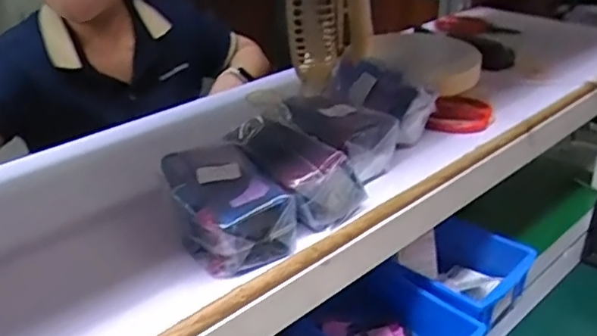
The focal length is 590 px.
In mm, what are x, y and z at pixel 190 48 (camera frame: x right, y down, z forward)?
(-201, -222, 1094)

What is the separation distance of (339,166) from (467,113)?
0.256m

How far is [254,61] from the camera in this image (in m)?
1.176

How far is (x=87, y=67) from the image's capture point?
3.226ft

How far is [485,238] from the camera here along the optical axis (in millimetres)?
717

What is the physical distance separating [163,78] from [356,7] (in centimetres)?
49.8

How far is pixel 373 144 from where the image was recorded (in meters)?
0.485

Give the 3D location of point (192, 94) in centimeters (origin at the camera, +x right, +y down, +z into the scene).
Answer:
(-20.2, -14.0, 111.9)

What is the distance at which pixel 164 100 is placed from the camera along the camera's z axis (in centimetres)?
107.7

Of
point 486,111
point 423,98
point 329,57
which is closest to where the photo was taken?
point 423,98

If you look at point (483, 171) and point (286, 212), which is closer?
point (286, 212)

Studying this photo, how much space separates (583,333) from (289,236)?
0.514m

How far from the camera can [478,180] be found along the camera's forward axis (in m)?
0.659

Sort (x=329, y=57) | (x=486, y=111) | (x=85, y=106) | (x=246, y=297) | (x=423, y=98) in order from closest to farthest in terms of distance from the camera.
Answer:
(x=246, y=297), (x=423, y=98), (x=486, y=111), (x=329, y=57), (x=85, y=106)

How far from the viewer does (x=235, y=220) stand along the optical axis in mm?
375

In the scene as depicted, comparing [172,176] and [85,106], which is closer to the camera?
[172,176]

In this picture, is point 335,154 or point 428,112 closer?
point 335,154

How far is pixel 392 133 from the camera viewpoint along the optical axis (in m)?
0.504

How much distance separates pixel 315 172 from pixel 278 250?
5.9 cm

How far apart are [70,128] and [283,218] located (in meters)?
0.728

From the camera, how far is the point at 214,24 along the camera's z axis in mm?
1119

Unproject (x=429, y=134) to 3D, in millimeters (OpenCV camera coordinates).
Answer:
(132, -34, 590)

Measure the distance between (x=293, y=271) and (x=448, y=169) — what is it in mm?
191
